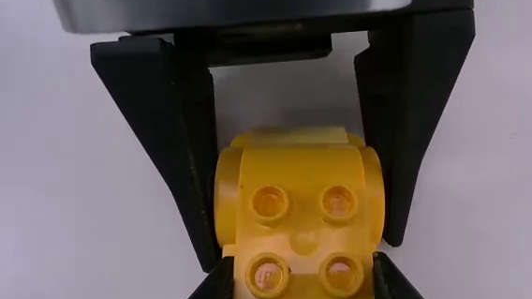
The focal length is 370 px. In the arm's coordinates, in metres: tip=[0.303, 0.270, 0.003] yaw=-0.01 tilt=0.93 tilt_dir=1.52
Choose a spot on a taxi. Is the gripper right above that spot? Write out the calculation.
Taxi: at (303, 235)
Going straight down, the gripper lands at: (303, 275)
Error right in the image ≈ 0.000 m
Error up in the image ≈ 0.007 m
Image right, in the arm's axes = (cos(yaw), sin(yaw)) = (cos(-0.01), sin(-0.01)) = (1.000, -0.010)
Image up, in the arm's axes = (-sin(yaw), cos(yaw)) = (0.010, 1.000)
Move = error right × image right + error up × image up = 0.000 × (1.000, -0.010) + 0.007 × (0.010, 1.000) = (0.000, 0.007) m
New position = tip + move = (0.303, 0.270) + (0.000, 0.007) = (0.303, 0.277) m
Distance to move = √(0.000² + 0.007²) = 0.007 m
Lined up (within 0.02 m)? 0.007 < 0.02, so yes
